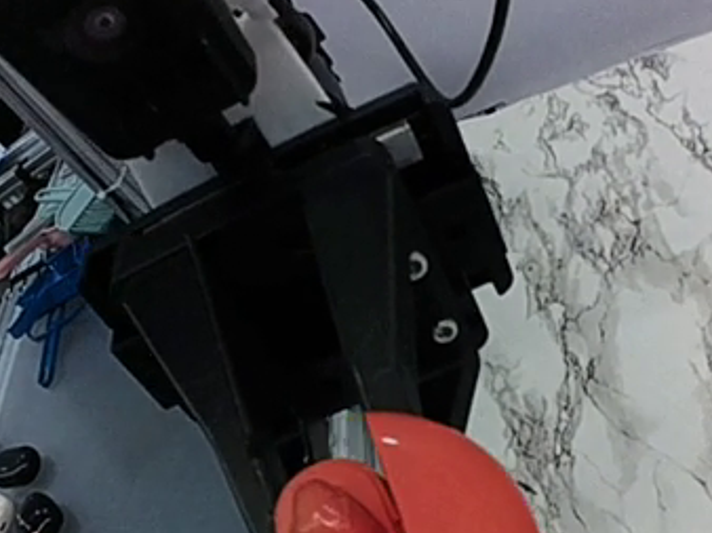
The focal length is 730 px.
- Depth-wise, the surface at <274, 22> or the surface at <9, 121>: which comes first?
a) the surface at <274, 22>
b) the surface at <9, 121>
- a
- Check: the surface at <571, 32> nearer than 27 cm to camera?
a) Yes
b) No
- b
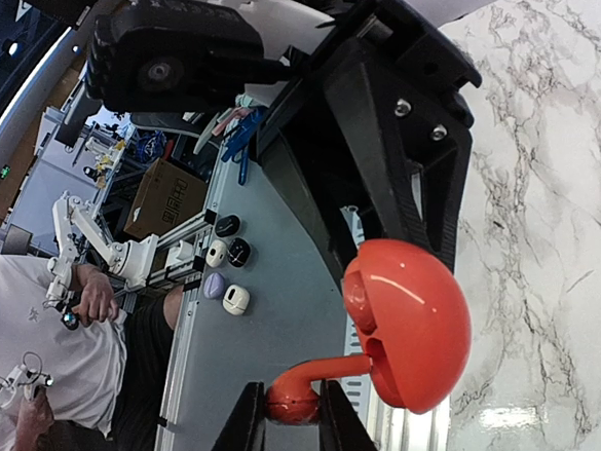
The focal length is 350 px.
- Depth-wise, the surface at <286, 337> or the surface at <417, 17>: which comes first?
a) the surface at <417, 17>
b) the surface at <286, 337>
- a
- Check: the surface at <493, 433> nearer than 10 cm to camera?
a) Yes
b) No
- b
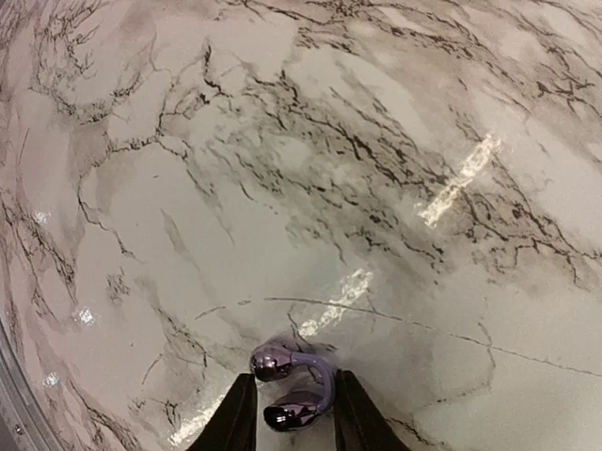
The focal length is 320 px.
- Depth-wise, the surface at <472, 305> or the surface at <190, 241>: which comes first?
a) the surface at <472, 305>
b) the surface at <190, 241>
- a
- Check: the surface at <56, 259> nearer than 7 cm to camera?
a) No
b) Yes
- a
